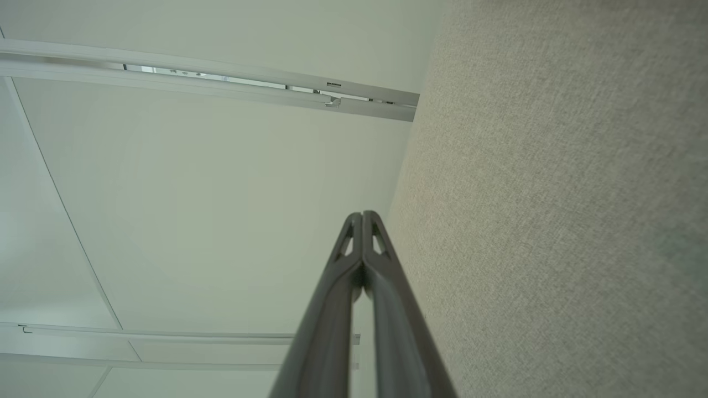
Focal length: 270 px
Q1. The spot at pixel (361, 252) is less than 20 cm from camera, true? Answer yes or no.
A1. Yes.

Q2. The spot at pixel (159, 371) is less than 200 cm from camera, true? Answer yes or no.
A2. Yes.

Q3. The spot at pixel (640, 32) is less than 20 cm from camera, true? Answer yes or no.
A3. Yes.

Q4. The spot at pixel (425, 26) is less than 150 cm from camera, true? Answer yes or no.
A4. Yes.

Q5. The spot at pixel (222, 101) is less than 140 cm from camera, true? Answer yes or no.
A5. Yes.

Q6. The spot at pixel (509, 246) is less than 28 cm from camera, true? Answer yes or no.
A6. Yes.

